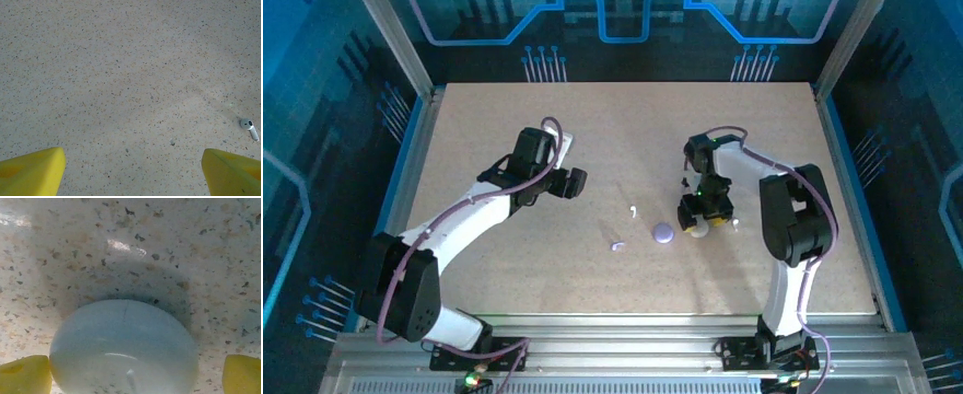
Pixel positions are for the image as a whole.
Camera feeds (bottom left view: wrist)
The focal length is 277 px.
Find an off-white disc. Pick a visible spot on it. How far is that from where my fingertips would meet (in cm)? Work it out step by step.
Where the fingertips would meet: pixel (136, 368), depth ~ 9.3 cm
Off-white disc: pixel (124, 358), depth ~ 7.0 cm
Ahead = object depth - fingertip depth = 7.0 - 9.3 = -2.3 cm
Right of the fingertips ~ -0.3 cm
Down from the fingertips ~ -1.1 cm
Distance = sqrt(ahead**2 + right**2 + down**2) = sqrt((-2.3)**2 + (-0.3)**2 + (-1.1)**2) = 2.6 cm
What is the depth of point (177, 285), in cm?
8.7
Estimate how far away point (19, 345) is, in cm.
11.1
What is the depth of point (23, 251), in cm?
8.5
